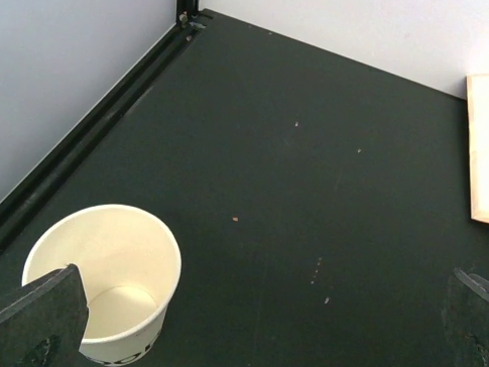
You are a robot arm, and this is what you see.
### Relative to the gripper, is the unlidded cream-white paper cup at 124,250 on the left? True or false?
true

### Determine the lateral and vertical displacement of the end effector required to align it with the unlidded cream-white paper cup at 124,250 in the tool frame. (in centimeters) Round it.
It's 10 centimeters to the left and 11 centimeters down.

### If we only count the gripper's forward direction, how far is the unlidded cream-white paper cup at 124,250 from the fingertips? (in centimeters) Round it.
15 centimeters along the approach axis.

